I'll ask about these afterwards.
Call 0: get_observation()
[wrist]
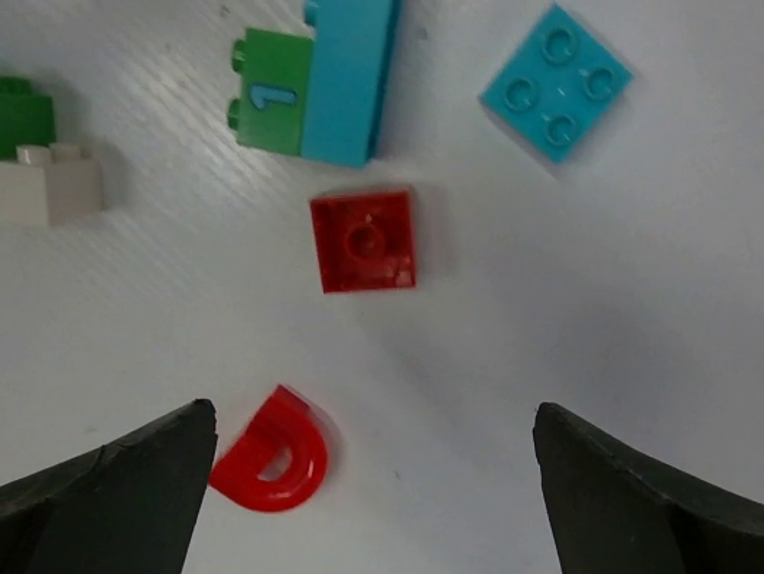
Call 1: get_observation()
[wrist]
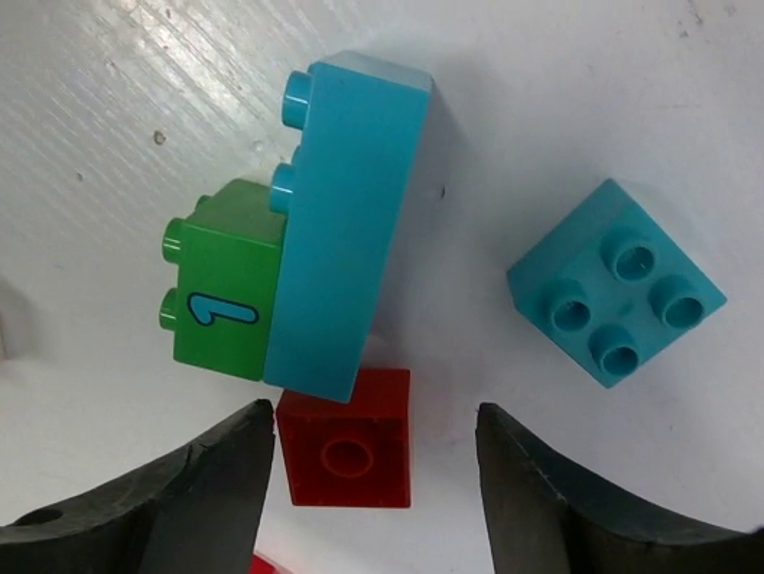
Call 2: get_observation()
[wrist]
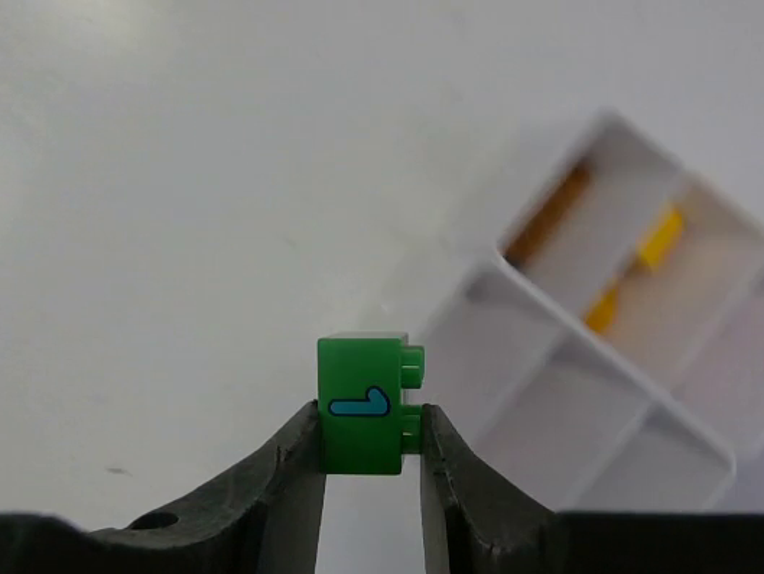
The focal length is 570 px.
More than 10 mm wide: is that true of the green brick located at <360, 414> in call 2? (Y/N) Y
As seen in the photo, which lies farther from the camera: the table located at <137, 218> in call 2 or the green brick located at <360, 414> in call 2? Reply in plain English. The table lies farther out.
